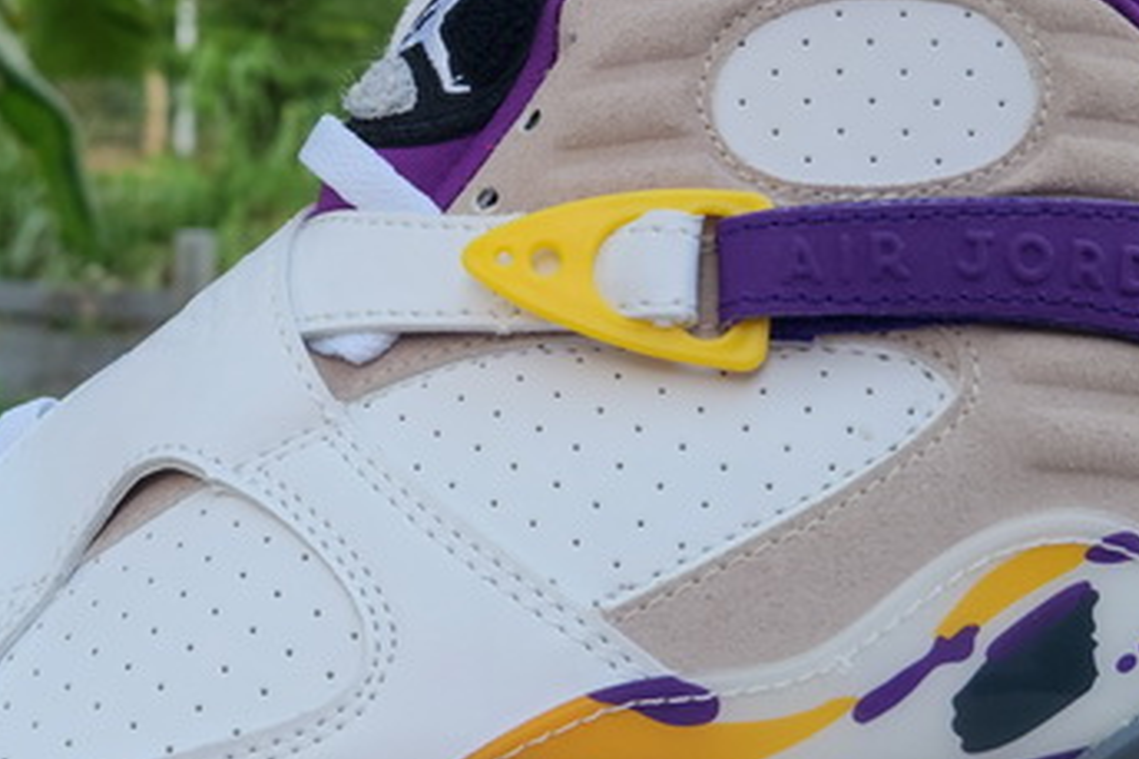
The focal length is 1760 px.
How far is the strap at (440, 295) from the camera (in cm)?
24.6
